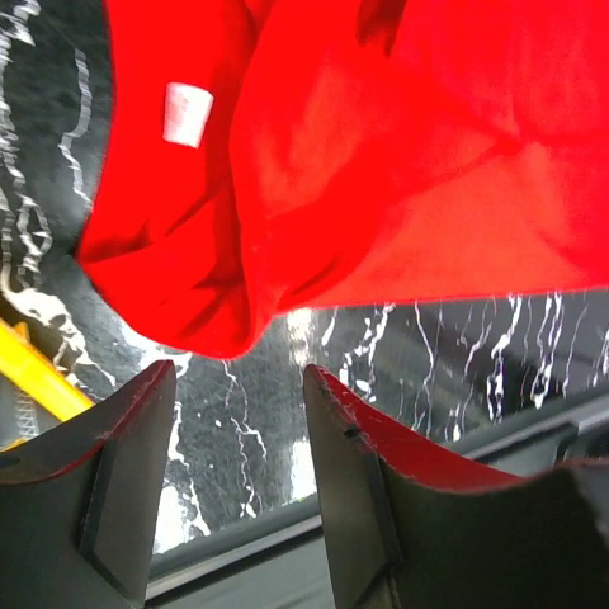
distance from fingertips to the small white neck label?
around 0.139 m
what's the side-to-side gap from the fingers to the cloth at x=400, y=151
0.094 m to the right
Given the gripper's current pointing direction, how far ahead of the fingertips is the cloth at x=400, y=151?
around 0.183 m
